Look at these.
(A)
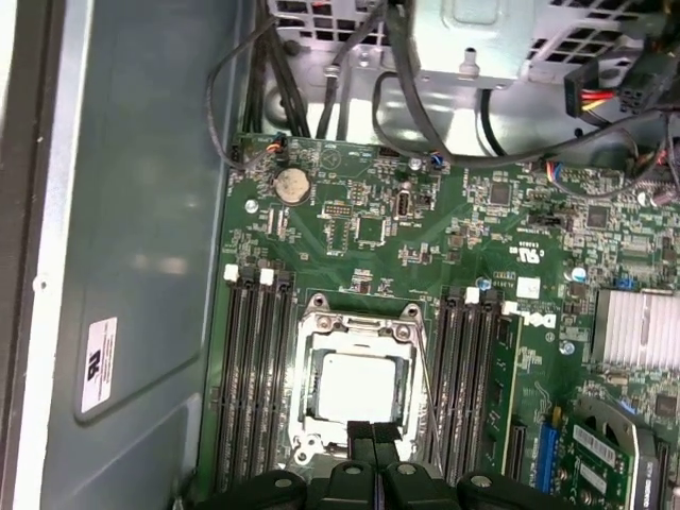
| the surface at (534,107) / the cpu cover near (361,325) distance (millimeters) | 174 |
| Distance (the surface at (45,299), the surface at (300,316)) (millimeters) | 156 |
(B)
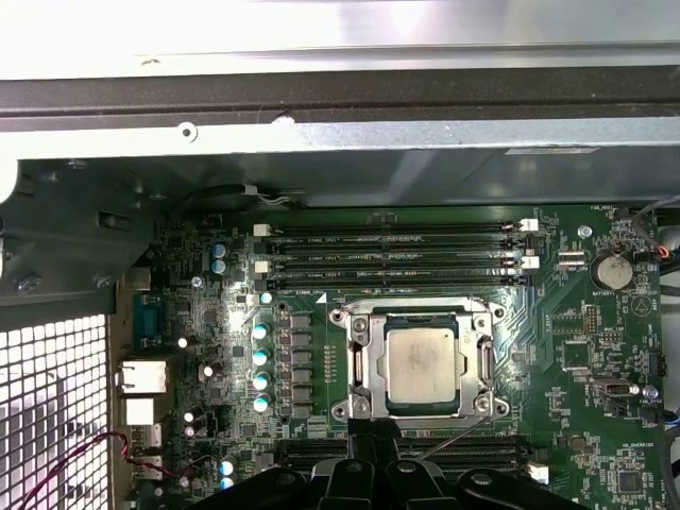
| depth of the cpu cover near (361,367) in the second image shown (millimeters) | 240 |
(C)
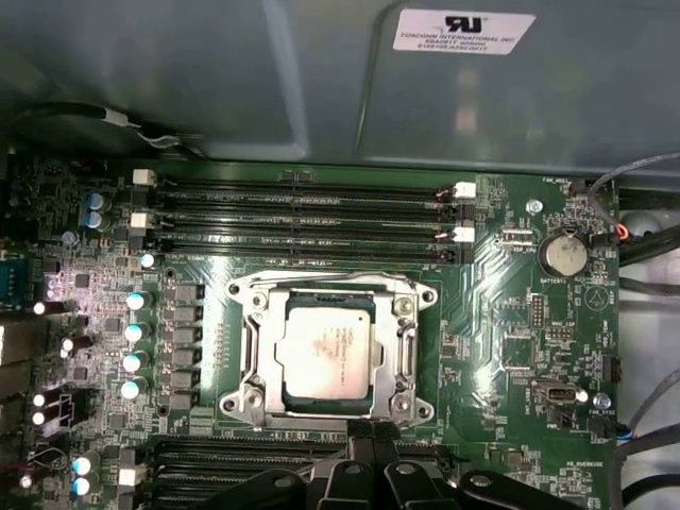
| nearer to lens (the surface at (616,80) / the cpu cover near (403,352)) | surface at (616,80) |
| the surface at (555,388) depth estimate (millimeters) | 192 |
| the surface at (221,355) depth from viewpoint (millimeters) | 203 |
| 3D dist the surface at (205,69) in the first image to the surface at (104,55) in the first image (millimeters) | 86 |
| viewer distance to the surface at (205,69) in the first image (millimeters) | 209 |
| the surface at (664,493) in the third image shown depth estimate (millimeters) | 216 |
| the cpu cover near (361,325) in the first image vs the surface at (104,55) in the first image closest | surface at (104,55) in the first image |
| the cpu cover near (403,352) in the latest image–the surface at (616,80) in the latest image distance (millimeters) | 133 |
